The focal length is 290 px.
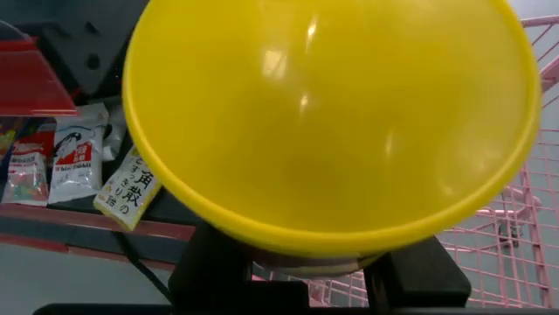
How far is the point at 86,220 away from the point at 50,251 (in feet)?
2.35

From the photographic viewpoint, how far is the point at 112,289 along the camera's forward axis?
980 millimetres

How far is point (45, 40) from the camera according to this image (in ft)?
0.44

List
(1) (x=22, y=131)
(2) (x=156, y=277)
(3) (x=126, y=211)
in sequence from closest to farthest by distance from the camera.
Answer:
1. (3) (x=126, y=211)
2. (1) (x=22, y=131)
3. (2) (x=156, y=277)

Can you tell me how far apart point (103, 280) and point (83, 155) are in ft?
2.04

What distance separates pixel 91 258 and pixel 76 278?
8.3 cm

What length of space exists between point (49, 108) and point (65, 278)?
1193mm

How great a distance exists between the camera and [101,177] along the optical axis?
2.000 ft

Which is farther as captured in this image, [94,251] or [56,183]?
[94,251]

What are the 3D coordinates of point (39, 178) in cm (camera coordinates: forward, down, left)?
(62.6, 4.8, 52.5)

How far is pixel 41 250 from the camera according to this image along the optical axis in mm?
1100

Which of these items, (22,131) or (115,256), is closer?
(22,131)

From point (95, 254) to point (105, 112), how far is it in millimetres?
625

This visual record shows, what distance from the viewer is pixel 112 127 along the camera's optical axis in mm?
644

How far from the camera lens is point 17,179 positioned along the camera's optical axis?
2.098ft

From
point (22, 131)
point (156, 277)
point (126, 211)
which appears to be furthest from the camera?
point (156, 277)

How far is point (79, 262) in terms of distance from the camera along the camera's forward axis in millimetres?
1044

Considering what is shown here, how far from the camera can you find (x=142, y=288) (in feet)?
3.14

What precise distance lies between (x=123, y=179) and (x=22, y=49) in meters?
0.49

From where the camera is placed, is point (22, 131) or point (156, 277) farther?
point (156, 277)

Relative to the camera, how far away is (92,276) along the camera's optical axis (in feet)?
3.32

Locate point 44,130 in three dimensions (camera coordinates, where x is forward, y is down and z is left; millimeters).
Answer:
(673, -60, 552)

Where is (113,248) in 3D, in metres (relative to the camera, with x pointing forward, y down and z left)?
(0.968, 0.315, 0.562)
